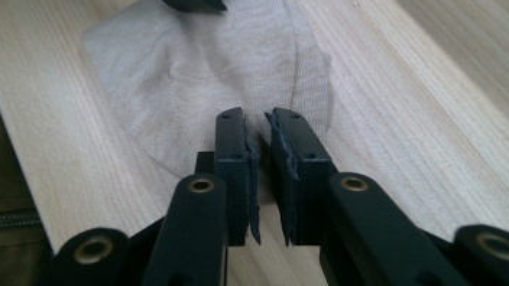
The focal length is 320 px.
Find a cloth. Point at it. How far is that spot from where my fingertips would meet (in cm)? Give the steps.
Where the fingertips would meet: pixel (255, 130), depth ≈ 11.2 cm
Cloth: pixel (187, 65), depth ≈ 10.7 cm
Forward = object depth - fingertip depth = 10.7 - 11.2 = -0.5 cm
Right of the fingertips ≈ -2.4 cm
Down from the fingertips ≈ -2.2 cm
Distance = √(forward² + right² + down²) = √((-0.5)² + (-2.4)² + (-2.2)²) = 3.3 cm
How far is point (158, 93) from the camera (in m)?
0.107
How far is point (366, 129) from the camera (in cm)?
12.5
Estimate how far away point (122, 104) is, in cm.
10.8
